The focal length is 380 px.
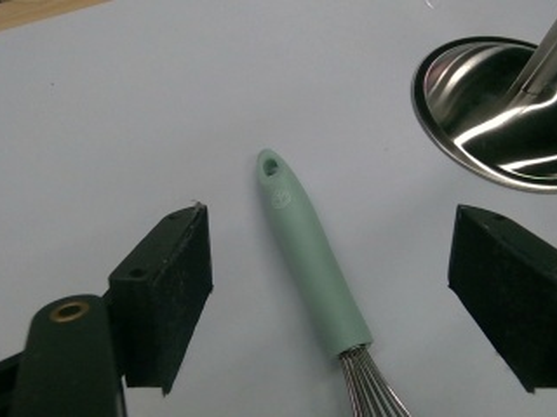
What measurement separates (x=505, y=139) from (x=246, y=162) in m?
0.171

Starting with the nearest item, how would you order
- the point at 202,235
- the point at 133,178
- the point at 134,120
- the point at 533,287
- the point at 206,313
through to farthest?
the point at 533,287 < the point at 202,235 < the point at 206,313 < the point at 133,178 < the point at 134,120

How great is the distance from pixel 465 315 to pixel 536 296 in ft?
0.459

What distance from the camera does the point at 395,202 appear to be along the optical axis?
22.8 cm

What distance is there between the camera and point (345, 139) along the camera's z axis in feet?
0.826

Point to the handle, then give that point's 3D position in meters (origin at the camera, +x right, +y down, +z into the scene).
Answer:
(314,268), at (0.017, 0.029, 0.181)

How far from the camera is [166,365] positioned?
2.93 inches

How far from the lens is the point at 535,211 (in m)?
0.225

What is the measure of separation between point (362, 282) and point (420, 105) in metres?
0.139

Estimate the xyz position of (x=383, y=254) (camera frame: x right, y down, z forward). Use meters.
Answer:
(0.059, 0.026, 0.212)

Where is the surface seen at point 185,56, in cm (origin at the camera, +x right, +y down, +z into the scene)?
(-7.1, -11.7, 29.1)

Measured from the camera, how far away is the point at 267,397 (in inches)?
6.95

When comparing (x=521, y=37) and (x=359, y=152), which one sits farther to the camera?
(x=521, y=37)

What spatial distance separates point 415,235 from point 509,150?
92 mm

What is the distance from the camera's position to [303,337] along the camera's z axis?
18.9 centimetres

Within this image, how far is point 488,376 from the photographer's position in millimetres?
180

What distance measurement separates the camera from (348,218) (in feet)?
0.732

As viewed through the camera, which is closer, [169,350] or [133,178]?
[169,350]
